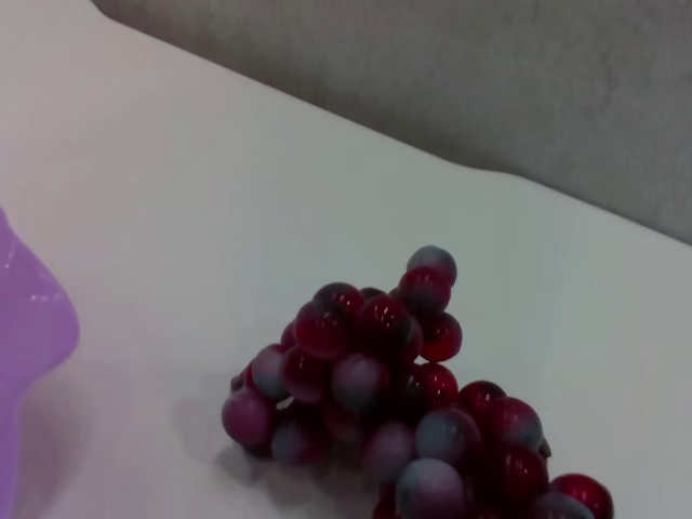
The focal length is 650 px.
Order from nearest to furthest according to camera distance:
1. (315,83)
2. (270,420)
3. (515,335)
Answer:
(270,420)
(515,335)
(315,83)

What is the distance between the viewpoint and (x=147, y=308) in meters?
0.29

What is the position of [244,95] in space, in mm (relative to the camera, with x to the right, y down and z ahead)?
(-84, -128, 509)

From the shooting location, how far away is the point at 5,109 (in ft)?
1.32

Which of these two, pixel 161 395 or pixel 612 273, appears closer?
pixel 161 395

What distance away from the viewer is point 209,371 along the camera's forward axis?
272 mm

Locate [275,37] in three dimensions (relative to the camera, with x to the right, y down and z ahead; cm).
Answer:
(-6.4, -18.4, 54.0)

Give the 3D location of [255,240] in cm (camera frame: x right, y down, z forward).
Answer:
(-5.3, -1.1, 35.7)

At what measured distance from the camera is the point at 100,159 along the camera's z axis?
1.258 ft

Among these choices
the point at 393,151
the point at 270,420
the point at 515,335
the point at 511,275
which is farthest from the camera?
the point at 393,151

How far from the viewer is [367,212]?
41.3cm

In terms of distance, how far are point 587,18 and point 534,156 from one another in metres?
0.10

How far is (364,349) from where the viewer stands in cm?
21.2

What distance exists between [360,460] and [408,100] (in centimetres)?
33.9

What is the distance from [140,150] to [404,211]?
169 mm

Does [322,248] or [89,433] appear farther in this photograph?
[322,248]

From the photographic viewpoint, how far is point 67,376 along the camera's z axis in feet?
0.83

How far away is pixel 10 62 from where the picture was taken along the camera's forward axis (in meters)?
0.45

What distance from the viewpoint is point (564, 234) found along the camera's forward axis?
45.6cm

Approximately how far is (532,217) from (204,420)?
0.969 feet

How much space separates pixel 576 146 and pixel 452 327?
30.6cm

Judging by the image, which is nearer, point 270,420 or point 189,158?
point 270,420

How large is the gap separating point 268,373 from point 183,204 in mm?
168
